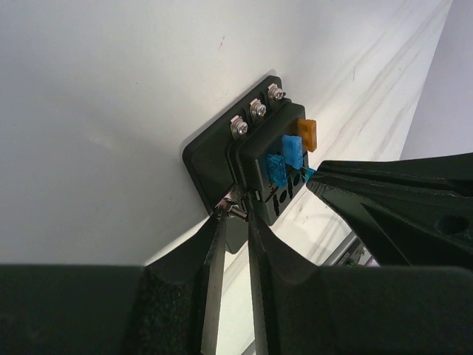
After a 2 cm push forward along its pointing axis, is the end effector still shy of the small orange fuse at [306, 126]? Answer yes or no.
Yes

how far sideways is the small blue fuse at [275, 162] from the tool tip
Report lengths in centimeters. Positive means right.
2.5

Compute the depth of the small blue fuse at [275, 162] in camera coordinates. Report lengths in centimeters.
13.8

Please say if the small orange fuse at [306, 126] is on the left or right of the tool.
right

